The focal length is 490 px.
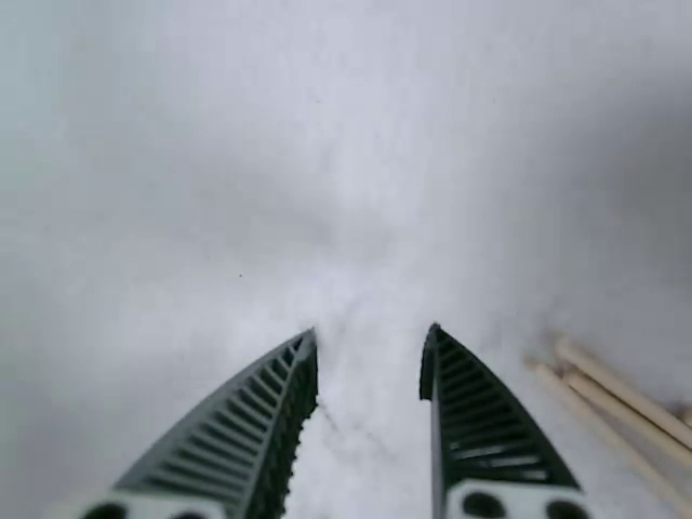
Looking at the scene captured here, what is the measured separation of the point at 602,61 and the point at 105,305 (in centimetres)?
19.4

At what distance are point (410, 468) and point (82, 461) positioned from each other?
4.92 inches

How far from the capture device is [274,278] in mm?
177

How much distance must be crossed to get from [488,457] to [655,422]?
11.3cm

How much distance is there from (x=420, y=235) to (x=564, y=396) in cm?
7.4

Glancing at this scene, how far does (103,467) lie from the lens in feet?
0.616

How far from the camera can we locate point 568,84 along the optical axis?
6.41 inches

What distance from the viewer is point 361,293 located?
0.174 meters

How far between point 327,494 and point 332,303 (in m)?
0.071

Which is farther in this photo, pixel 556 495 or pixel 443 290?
pixel 443 290

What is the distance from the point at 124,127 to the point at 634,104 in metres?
0.176

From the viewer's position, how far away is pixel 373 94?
169 millimetres

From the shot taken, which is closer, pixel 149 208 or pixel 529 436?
pixel 529 436

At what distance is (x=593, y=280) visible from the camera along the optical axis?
166mm

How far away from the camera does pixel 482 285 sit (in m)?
0.170

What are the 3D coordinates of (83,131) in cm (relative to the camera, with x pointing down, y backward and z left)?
(-4.7, -17.9, 9.6)

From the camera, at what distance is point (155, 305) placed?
18.2cm

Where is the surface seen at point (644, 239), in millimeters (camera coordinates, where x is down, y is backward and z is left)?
(-7, -164, -100)

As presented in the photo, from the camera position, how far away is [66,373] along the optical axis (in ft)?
0.611

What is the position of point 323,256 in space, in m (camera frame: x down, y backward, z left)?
(-0.001, -0.174, 0.008)
